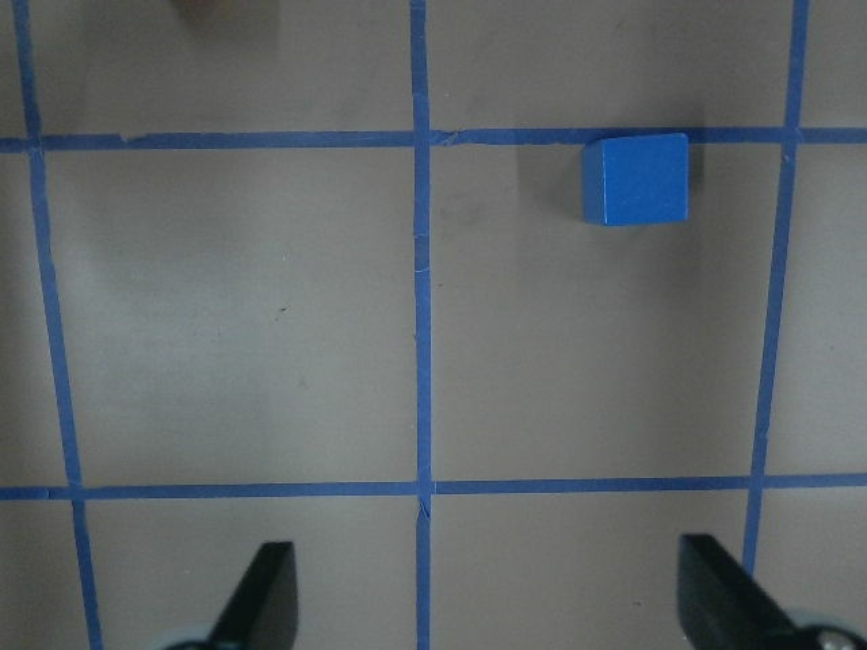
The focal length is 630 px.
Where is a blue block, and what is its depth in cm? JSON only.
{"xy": [637, 176], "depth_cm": 35.9}
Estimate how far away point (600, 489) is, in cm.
45.0
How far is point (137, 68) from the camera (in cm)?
39.0
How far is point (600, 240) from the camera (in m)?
0.416
